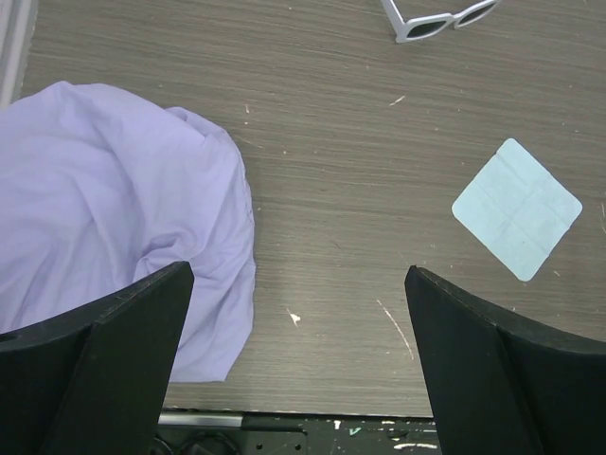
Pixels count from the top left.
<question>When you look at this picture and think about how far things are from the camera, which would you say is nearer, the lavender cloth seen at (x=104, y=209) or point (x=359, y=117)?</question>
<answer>Comparing the lavender cloth seen at (x=104, y=209) and point (x=359, y=117), the smaller distance from the camera belongs to the lavender cloth seen at (x=104, y=209).</answer>
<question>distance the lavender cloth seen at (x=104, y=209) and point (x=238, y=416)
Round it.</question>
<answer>The direct distance between the lavender cloth seen at (x=104, y=209) and point (x=238, y=416) works out to 25 centimetres.</answer>
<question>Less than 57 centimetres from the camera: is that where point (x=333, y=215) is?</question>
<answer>yes</answer>
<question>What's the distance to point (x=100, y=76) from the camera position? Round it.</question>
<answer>The depth of point (x=100, y=76) is 41 centimetres.</answer>
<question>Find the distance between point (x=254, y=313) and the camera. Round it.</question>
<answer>The camera depth at point (x=254, y=313) is 40 centimetres.</answer>
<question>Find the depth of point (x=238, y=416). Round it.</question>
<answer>The depth of point (x=238, y=416) is 39 centimetres.</answer>
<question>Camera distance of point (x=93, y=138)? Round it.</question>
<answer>From the viewpoint of this photo, point (x=93, y=138) is 35 centimetres away.</answer>
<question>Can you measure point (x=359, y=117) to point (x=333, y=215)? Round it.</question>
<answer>The real-world distance between point (x=359, y=117) and point (x=333, y=215) is approximately 13 centimetres.</answer>
